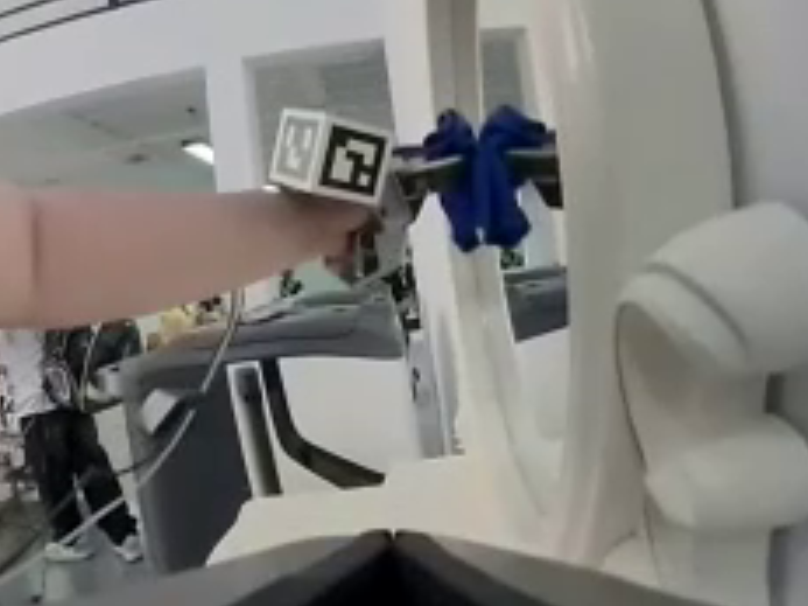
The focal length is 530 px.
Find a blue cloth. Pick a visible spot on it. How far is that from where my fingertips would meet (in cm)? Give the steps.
Where the fingertips would meet: at (356, 522), depth ≈ 10.7 cm
Blue cloth: at (477, 204), depth ≈ 51.2 cm
Ahead = object depth − fingertip depth = 51.2 − 10.7 = 40.5 cm
Right of the fingertips ≈ 9.4 cm
Down from the fingertips ≈ -11.9 cm
Straight-line distance = √(ahead² + right² + down²) = √(40.5² + 9.4² + (-11.9)²) = 43.2 cm
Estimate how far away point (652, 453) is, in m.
0.16
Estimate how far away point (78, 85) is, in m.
2.70
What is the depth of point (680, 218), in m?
0.15
